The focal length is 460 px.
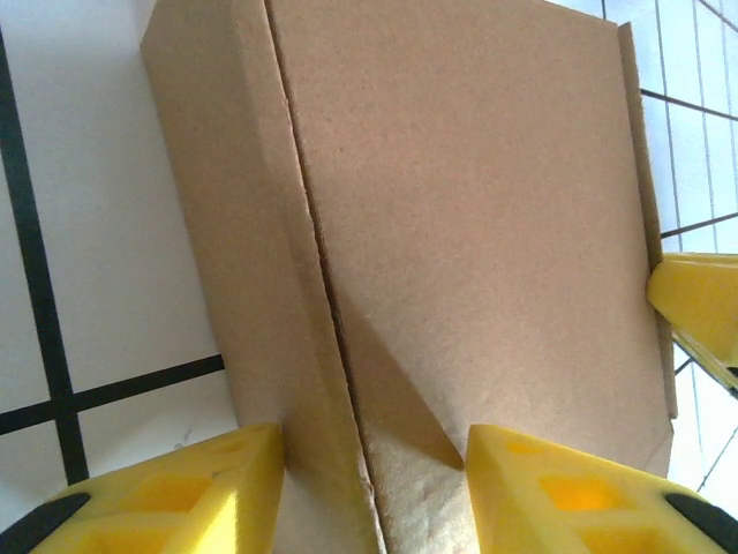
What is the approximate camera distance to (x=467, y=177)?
0.10 meters

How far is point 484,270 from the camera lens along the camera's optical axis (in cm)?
10.8

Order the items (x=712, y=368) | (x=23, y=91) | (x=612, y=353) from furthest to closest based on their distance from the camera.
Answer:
(x=712, y=368) → (x=612, y=353) → (x=23, y=91)

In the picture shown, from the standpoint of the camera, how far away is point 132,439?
100 millimetres

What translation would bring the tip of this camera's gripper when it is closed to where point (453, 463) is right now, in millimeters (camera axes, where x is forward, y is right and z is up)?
(1, 17, -4)

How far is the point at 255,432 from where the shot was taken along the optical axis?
0.280ft

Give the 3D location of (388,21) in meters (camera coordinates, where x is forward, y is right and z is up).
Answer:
(0.090, 0.004, 0.051)

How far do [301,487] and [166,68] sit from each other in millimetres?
93

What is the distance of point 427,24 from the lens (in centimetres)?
9.8

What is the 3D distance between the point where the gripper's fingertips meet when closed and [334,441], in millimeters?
17

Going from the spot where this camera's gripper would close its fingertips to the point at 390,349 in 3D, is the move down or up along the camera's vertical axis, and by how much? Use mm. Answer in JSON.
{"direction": "up", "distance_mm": 21}

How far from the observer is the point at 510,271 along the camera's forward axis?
11.5 cm

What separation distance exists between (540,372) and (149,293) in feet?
0.33

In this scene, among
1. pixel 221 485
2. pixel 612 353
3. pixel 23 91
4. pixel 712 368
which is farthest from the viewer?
pixel 712 368

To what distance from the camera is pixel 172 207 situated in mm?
108

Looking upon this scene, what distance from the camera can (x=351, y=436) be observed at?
0.260 ft

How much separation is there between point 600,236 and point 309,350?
0.380 ft

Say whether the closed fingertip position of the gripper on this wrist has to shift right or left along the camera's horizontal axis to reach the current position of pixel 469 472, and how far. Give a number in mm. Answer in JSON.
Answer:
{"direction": "right", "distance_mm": 19}

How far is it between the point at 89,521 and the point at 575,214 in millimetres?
139

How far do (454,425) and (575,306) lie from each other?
6.3 cm

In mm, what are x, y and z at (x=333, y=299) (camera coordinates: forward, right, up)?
(79, -6, -3)

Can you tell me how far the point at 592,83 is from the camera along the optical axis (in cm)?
15.0

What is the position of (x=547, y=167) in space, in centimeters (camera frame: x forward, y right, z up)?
(12.9, 5.1, 3.2)

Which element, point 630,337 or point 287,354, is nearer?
point 287,354

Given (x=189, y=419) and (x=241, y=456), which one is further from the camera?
(x=189, y=419)

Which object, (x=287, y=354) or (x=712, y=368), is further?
(x=712, y=368)

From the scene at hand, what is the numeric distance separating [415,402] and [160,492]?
4.7 cm
